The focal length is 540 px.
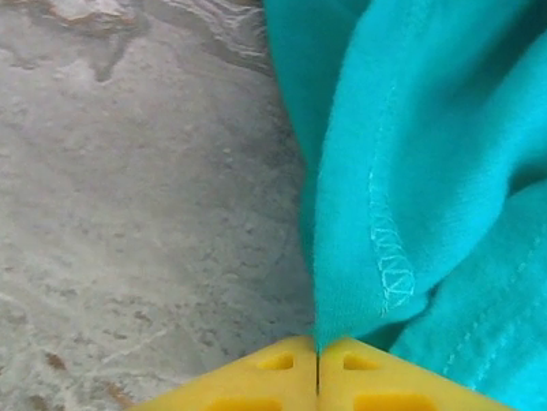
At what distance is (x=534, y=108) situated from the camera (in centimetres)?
10.1

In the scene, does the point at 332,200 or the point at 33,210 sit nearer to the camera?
the point at 332,200

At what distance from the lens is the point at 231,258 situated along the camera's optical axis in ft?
0.433

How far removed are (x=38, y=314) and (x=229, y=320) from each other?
0.042 metres

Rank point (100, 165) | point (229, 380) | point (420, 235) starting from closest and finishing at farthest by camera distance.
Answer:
1. point (229, 380)
2. point (420, 235)
3. point (100, 165)

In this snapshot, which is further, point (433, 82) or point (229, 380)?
point (433, 82)

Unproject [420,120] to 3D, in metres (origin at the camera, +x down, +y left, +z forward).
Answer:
(-0.018, -0.031, 0.110)

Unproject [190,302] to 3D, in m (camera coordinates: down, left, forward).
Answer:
(0.022, 0.019, 0.129)

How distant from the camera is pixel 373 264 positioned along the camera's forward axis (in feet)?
0.304

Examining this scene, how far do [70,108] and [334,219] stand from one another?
0.218 feet

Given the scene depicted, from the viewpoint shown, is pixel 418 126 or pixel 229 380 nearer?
pixel 229 380

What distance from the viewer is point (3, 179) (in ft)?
0.377

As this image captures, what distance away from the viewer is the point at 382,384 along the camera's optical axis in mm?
73

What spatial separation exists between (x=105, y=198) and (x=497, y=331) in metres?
0.087

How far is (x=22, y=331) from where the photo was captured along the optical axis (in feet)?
0.381

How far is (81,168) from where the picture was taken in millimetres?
120

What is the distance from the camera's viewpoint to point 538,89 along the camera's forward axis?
10.0 centimetres

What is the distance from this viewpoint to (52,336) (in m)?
0.118

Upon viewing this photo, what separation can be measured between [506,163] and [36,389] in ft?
0.350

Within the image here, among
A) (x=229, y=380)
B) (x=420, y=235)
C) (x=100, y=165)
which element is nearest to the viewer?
(x=229, y=380)

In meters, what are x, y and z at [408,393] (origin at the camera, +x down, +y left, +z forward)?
(0.025, -0.018, 0.071)

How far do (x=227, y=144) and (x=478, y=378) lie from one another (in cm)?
7.6
